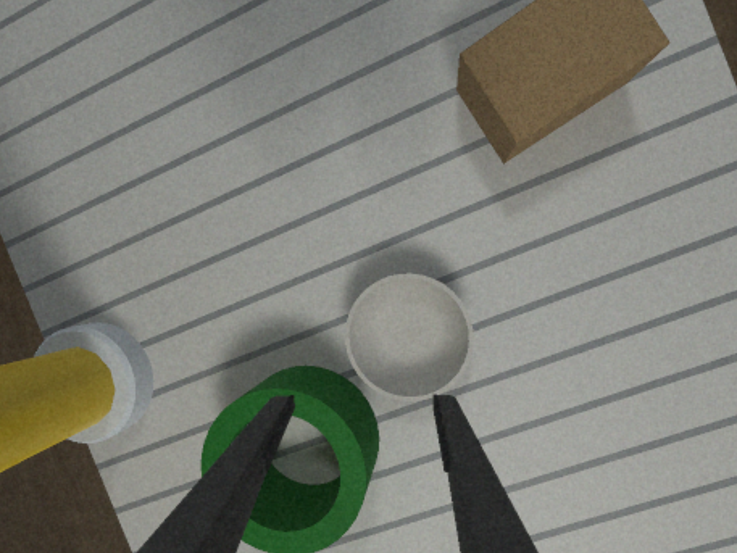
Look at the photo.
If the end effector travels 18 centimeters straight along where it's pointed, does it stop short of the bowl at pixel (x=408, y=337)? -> no
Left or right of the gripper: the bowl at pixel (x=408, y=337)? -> That's right.
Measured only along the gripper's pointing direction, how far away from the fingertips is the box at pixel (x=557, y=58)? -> 10.5 centimeters forward.
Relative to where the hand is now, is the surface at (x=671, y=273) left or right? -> Right for the surface at (x=671, y=273).
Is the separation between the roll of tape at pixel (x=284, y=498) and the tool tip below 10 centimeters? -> no
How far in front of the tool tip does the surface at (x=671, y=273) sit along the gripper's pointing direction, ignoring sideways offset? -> 11.6 centimeters along the approach axis.
